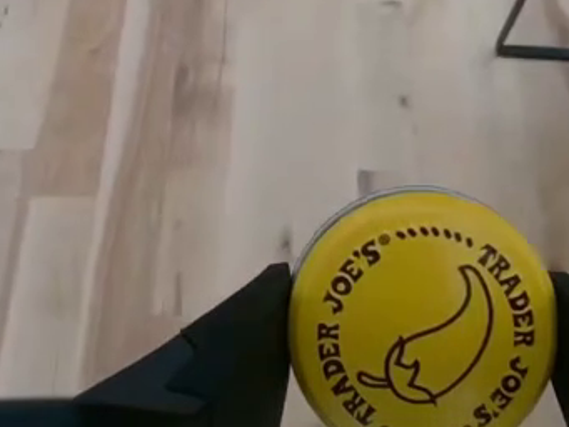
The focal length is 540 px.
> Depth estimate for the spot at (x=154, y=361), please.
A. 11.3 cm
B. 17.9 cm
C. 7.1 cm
C.
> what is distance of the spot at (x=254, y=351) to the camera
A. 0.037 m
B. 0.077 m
B.
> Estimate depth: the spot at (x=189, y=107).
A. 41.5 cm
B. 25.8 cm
A.
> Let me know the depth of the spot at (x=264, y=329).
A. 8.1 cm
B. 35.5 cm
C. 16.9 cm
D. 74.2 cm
A.
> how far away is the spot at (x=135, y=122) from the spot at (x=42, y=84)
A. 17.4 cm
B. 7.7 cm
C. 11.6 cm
B.
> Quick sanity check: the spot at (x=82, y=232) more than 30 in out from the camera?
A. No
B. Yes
A.
